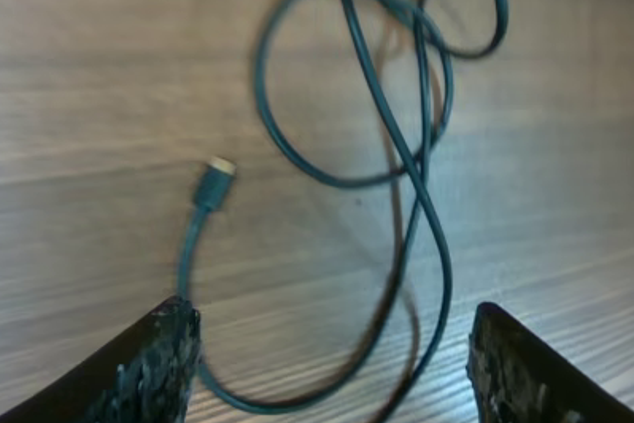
- The small plug at (220, 172): left or right of the hand? Tell me briefly.
- For the small plug at (220, 172), it's left.
- Along the approach axis only, how far from the fingertips to the small plug at (220, 172) in inches? Tell me briefly.
- Around 6.7 inches forward.
